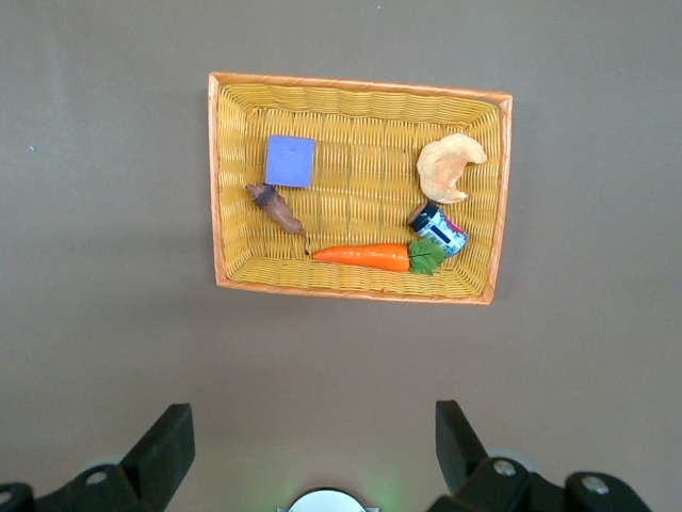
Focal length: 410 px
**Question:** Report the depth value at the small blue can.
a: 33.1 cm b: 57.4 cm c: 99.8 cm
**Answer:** b: 57.4 cm

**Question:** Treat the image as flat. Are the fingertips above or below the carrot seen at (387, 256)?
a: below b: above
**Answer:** a: below

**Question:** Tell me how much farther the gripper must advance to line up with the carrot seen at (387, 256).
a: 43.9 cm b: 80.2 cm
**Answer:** a: 43.9 cm

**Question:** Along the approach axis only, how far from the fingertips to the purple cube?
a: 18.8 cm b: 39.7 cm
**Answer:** b: 39.7 cm

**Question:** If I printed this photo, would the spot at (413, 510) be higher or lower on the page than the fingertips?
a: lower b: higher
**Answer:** a: lower

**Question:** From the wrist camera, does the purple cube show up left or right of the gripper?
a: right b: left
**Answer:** b: left

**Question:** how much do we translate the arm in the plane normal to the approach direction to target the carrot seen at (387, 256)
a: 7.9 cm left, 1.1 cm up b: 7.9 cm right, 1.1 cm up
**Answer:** b: 7.9 cm right, 1.1 cm up

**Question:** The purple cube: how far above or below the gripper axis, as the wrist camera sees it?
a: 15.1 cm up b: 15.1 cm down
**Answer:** a: 15.1 cm up

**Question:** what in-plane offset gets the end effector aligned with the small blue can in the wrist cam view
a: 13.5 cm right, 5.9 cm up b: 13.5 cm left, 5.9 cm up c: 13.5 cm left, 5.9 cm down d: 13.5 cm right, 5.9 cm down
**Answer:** a: 13.5 cm right, 5.9 cm up

